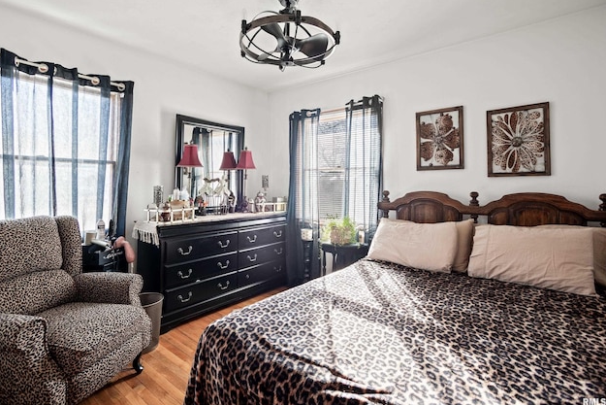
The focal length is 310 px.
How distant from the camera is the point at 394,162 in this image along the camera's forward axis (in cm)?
324

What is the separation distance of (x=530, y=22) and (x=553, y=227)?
1.66 metres

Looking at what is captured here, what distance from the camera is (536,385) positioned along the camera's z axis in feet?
3.40

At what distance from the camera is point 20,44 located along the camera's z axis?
93.6 inches

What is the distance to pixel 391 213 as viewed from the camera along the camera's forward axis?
325 cm

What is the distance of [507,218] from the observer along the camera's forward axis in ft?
8.36

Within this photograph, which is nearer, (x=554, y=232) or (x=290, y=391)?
(x=290, y=391)

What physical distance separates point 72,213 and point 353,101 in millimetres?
2892

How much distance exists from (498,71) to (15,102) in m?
3.87

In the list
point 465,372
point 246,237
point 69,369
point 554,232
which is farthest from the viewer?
point 246,237

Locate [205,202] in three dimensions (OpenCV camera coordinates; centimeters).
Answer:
(-111, 0, 351)

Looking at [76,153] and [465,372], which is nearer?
[465,372]

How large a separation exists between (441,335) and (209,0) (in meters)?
2.56

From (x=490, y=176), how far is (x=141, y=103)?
3.36m

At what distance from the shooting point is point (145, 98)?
311 cm

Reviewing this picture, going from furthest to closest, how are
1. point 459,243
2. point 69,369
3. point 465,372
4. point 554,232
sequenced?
point 459,243 > point 554,232 > point 69,369 > point 465,372

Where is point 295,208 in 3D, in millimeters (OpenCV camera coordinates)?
(-100, 76, 3971)

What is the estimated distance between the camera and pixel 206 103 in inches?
143

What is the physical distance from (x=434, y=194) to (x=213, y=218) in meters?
2.22

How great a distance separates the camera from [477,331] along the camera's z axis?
1410 mm

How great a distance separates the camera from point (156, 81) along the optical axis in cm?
319

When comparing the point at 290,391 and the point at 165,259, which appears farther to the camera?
the point at 165,259

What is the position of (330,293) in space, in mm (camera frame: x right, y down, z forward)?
(166, 557, 1880)
